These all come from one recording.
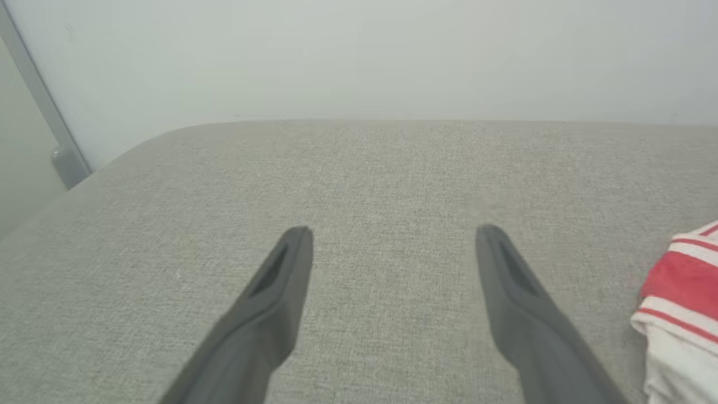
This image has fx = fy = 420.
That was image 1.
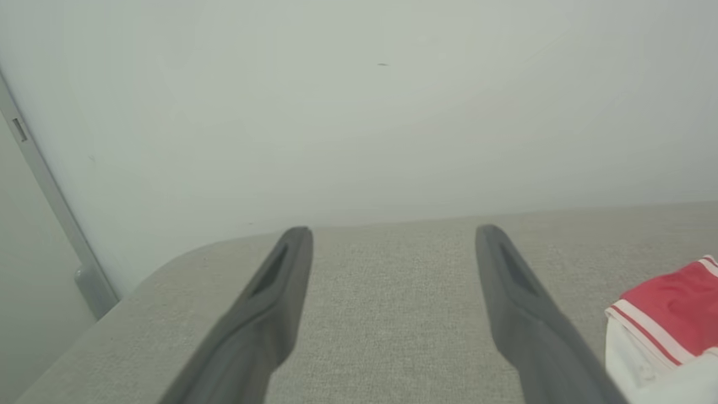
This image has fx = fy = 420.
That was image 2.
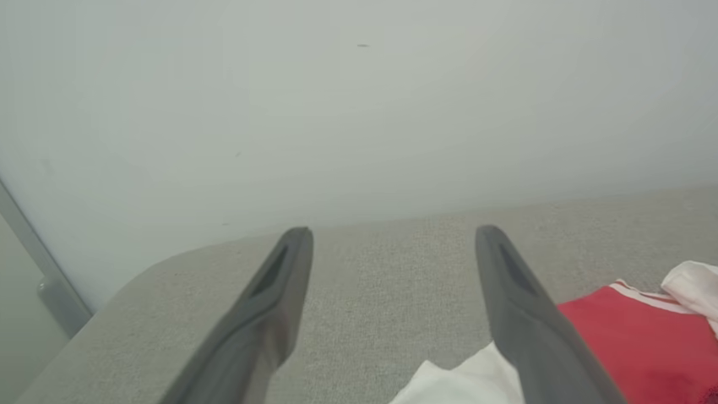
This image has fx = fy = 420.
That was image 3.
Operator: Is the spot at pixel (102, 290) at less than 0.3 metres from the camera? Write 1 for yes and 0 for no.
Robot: 0
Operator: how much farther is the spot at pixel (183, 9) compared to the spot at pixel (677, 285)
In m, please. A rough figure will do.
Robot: Around 0.29 metres deeper.
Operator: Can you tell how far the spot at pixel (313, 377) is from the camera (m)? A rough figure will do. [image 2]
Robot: It's about 0.28 metres away.
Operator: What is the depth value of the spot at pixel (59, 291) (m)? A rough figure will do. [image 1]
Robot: Estimated at 0.27 metres.
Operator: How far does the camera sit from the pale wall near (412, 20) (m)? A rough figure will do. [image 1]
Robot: That's 0.54 metres.
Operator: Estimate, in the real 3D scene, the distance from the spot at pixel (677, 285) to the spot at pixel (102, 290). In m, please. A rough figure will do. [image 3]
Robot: Just about 0.88 metres.
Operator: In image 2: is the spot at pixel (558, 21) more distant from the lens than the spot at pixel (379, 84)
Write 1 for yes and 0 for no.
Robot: 0
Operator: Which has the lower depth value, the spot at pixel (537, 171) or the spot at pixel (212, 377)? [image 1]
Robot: The spot at pixel (212, 377) is closer to the camera.
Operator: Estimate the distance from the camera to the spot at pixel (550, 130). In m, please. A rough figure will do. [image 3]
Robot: Looks like 0.52 metres.
